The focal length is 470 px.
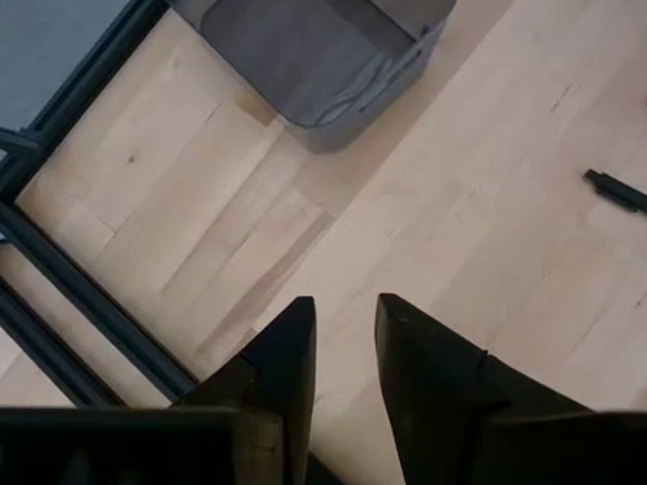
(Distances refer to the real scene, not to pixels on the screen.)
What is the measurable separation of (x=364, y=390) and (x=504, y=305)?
0.12 metres

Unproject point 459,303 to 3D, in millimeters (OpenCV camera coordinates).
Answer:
(98, 44, 344)

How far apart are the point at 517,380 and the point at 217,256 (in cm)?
32.1

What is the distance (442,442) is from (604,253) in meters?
0.32

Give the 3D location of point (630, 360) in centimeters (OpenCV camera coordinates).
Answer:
(20.6, 7.9, 32.7)

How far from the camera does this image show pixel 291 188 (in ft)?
1.21

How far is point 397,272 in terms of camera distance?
0.35 m

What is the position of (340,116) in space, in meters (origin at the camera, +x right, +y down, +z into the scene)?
(0.010, -0.082, 0.304)

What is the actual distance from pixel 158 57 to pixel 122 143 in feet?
0.27

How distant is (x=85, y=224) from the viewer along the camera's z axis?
1.262ft

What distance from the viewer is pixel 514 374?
0.226ft

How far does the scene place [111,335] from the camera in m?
0.35

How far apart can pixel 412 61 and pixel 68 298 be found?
0.31 meters

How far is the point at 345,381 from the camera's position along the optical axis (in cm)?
34.5

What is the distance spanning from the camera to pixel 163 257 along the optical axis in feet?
1.23

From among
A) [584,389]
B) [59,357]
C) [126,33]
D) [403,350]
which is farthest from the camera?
[126,33]

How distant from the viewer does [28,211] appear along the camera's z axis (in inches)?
15.42

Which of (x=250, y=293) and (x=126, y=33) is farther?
(x=126, y=33)

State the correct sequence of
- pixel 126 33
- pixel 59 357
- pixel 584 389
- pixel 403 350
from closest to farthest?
pixel 403 350, pixel 584 389, pixel 59 357, pixel 126 33

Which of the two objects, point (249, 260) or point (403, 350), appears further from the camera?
point (249, 260)

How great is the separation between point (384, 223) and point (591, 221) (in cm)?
14.4

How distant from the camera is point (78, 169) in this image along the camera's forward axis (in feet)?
1.29
